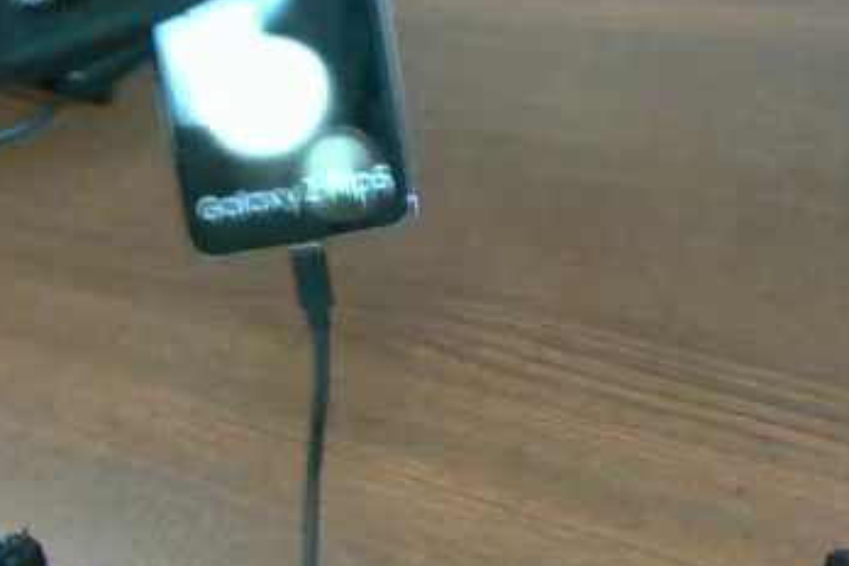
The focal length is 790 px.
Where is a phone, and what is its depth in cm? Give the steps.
Position in the image: (279, 71)
Opposite edges: (158, 58), (390, 29)
Span in pixels = sqrt((390 - 158)^2 + (58 - 29)^2) = 234 px
Real span ≈ 6.7 cm
Distance = focal length * real span / span in pixels = 790 * 6.7 / 234 = 22.6 cm
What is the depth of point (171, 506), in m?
0.42
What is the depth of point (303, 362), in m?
0.45
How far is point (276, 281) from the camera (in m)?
0.49
